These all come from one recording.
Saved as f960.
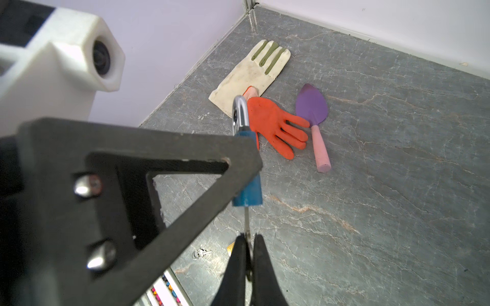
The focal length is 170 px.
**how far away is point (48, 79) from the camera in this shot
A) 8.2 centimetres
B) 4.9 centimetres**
A

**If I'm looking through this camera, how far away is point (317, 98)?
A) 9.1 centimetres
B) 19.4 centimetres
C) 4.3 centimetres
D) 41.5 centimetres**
D

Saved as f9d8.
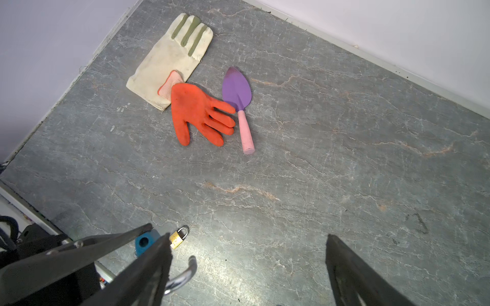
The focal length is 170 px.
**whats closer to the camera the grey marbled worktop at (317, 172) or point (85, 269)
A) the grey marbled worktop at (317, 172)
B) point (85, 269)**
B

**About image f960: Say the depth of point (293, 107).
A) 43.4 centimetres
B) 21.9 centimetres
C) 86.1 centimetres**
A

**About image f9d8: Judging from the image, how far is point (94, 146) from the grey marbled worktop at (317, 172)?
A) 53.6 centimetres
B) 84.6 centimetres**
A

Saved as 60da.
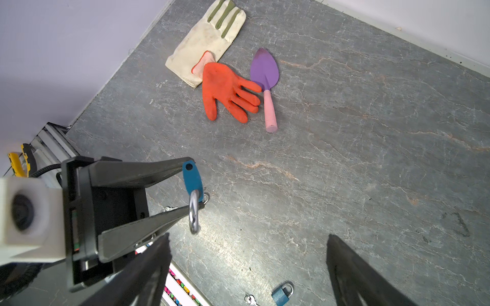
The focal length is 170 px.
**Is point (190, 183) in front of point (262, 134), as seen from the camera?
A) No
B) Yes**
B

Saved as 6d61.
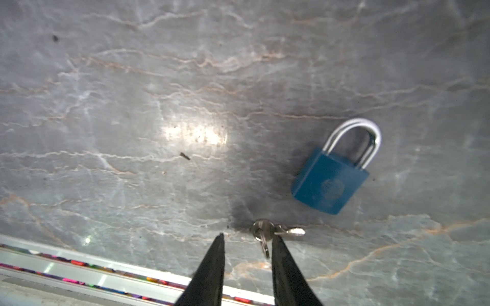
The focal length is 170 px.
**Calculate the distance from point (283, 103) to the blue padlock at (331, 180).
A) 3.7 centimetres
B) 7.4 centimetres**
A

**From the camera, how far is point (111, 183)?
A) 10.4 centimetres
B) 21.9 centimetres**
A

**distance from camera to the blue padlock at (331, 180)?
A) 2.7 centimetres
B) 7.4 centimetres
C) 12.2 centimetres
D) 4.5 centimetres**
B

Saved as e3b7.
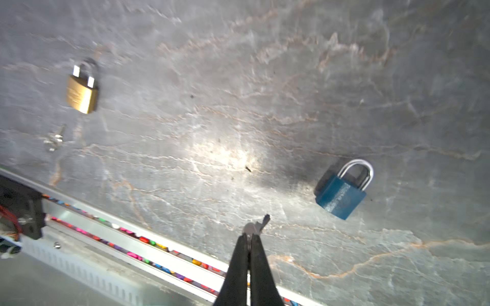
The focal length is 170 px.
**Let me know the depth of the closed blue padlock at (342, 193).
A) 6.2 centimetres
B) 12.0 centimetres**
B

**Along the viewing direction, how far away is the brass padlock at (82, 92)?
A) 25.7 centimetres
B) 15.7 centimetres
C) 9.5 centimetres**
B

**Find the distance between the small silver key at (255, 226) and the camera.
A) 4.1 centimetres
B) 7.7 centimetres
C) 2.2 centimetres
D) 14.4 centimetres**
D

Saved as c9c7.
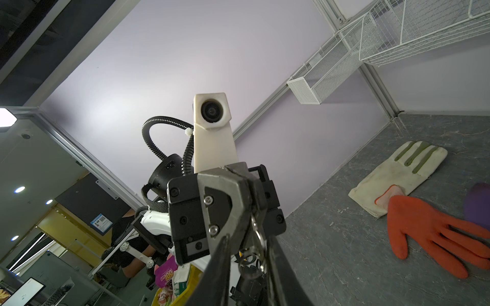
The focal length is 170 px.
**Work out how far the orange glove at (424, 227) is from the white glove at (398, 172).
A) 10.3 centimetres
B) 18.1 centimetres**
B

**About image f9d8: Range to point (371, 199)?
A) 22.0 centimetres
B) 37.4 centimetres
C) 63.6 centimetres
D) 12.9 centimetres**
B

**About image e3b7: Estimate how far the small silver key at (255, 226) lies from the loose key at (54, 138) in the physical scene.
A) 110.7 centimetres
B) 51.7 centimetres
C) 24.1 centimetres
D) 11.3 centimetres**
C

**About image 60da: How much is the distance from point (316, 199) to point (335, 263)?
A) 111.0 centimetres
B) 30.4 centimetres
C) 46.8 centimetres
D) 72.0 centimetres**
B

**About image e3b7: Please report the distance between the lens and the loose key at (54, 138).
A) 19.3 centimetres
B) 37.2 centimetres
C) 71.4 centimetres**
A

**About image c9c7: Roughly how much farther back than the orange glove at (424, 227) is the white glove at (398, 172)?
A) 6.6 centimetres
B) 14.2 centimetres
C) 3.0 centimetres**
B

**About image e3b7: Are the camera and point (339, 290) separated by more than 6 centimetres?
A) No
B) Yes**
B

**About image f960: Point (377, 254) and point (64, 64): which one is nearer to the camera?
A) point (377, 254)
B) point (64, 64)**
B

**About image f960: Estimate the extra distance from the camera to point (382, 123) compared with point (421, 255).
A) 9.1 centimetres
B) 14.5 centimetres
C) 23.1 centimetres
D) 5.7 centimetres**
A

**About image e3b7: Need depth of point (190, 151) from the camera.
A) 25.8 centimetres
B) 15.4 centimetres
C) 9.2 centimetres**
B

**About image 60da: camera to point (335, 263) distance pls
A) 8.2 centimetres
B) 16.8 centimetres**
A

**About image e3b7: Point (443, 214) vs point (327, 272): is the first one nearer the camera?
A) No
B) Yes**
B

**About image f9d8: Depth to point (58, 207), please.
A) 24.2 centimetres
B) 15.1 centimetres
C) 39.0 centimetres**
C

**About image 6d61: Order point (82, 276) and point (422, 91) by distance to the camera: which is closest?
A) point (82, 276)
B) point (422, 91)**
B

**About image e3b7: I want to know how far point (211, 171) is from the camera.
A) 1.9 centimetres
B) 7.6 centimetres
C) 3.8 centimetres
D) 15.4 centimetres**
D

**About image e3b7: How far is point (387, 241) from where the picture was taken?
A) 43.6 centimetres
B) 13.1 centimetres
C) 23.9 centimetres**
B

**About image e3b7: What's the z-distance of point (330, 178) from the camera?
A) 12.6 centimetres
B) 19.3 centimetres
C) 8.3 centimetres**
A

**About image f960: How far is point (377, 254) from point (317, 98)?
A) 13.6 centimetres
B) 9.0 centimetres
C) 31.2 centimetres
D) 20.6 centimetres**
C

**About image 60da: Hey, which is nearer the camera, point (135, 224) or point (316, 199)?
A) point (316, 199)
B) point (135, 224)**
B

